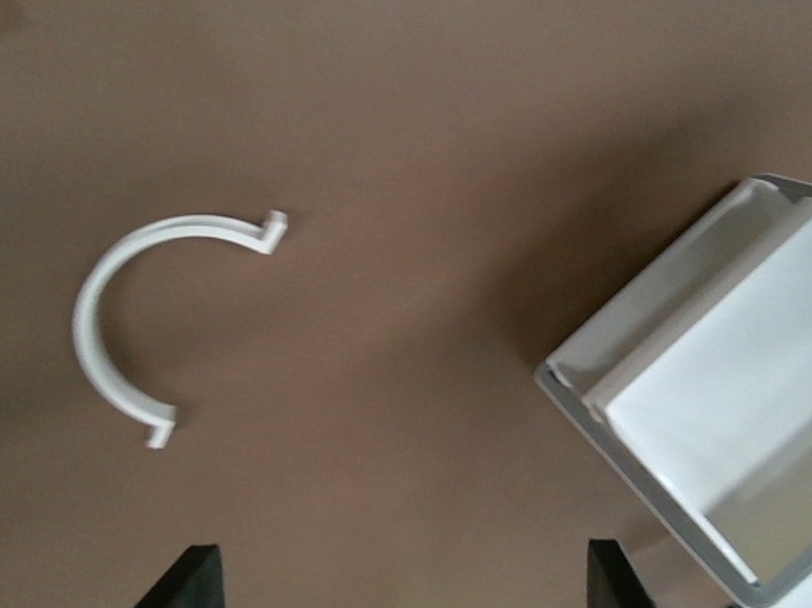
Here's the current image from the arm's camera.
[request] Straight-line distance, gripper fingertips to the white curved strip?
[reply] 351 mm
